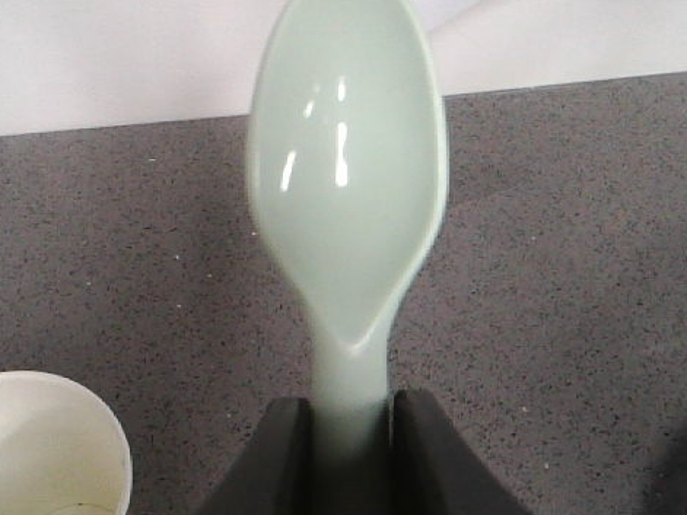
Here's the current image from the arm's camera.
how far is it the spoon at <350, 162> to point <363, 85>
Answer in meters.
Roughly 0.014 meters.
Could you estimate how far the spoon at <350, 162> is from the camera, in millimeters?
The spoon at <350, 162> sits about 124 millimeters away.
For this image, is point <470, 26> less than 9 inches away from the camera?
no
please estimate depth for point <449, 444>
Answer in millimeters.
97 millimeters, roughly.
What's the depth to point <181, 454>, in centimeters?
Somewhere near 37.0 centimeters.
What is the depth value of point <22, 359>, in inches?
The depth is 15.4 inches.
